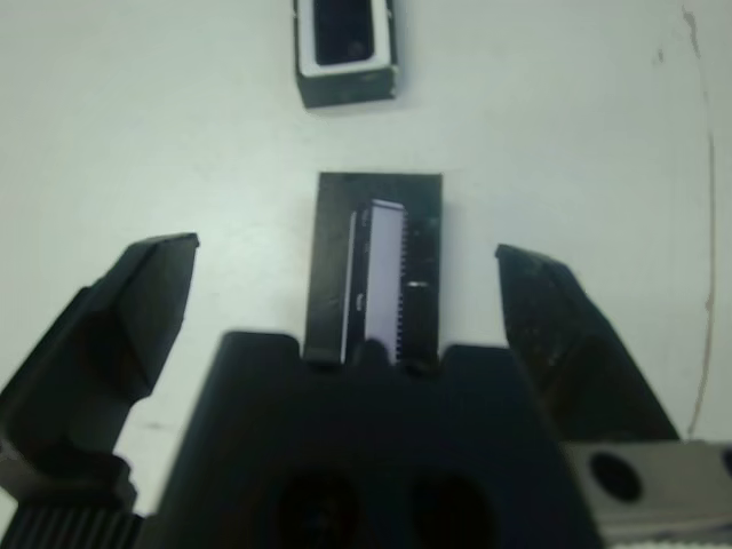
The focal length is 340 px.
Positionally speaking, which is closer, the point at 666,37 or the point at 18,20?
the point at 666,37

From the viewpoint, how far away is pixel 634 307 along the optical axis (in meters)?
0.154

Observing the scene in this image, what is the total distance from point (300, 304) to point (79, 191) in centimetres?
16.7

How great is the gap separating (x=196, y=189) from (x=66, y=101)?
12.4cm

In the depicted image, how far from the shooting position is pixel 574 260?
16.2 centimetres

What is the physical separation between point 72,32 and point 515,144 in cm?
30.8

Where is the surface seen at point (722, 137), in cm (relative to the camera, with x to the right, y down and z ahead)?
(18.4, -6.8, 15.6)

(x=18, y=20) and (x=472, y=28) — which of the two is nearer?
(x=472, y=28)

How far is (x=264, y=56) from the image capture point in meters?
0.207

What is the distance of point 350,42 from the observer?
0.593ft

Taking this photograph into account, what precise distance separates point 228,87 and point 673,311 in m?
0.265

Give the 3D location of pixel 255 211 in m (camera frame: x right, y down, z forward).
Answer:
(-0.052, -0.038, 0.194)

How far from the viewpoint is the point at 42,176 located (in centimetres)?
22.3

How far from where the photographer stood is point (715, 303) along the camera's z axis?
0.148 meters

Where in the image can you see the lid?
(380, 263)

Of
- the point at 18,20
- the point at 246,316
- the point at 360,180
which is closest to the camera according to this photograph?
the point at 360,180

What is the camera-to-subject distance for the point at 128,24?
0.227 metres

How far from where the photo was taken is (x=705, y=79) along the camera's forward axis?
162 mm
